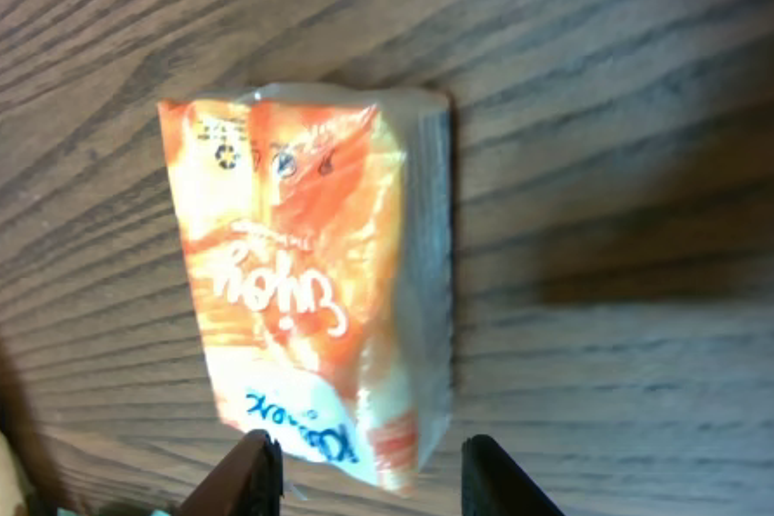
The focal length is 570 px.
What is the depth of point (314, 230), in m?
0.098
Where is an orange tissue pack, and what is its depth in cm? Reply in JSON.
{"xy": [308, 162], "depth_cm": 9.5}
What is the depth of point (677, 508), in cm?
11.5
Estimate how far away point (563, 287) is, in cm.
11.0
